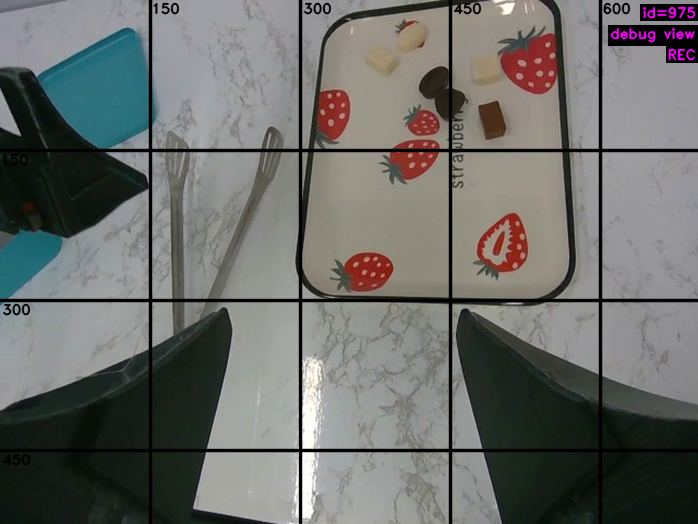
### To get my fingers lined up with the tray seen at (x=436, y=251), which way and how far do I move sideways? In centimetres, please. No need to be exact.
right by 9 centimeters

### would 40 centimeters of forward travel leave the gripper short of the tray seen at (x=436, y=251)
no

